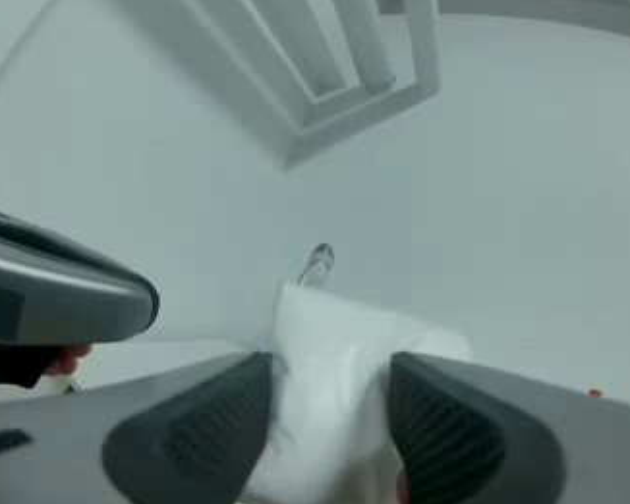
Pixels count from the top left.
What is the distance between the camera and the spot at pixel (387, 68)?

95.0cm.

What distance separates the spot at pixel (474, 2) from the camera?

110.1cm.

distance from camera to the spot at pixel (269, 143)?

101.7cm.

